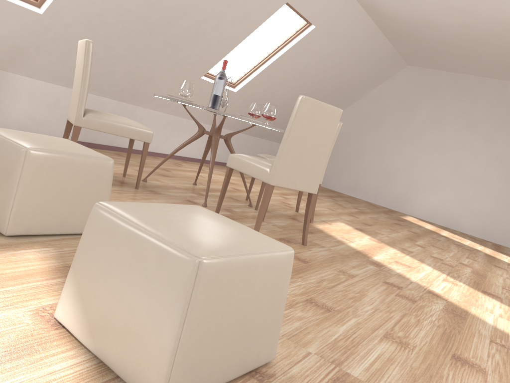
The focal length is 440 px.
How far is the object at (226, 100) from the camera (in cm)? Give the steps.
Edge pixels: (230, 77), (223, 111)
True size ≈ 30.9 cm
Size in pixels = √((230 - 223)² + (111 - 77)²) = 35 px
Distance from the camera = focal length · true size / size in pixels = 440 · 30.9 / 35 = 388.5 cm
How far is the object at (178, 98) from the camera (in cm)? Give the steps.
Edge pixels: (167, 97), (194, 101)
True size ≈ 23.2 cm
Size in pixels = √((194 - 167)² + (101 - 97)²) = 27 px
Distance from the camera = focal length · true size / size in pixels = 440 · 23.2 / 27 = 378.1 cm
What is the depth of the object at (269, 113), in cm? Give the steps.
Edge pixels: (267, 102), (267, 124)
True size ≈ 19.0 cm
Size in pixels = 124 - 102 = 22 px
Distance from the camera = focal length · true size / size in pixels = 440 · 19.0 / 22 = 380.0 cm
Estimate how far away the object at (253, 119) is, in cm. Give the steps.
Edge pixels: (236, 114), (265, 121)
True size ≈ 25.0 cm
Size in pixels = √((265 - 236)² + (121 - 114)²) = 30 px
Distance from the camera = focal length · true size / size in pixels = 440 · 25.0 / 30 = 366.7 cm
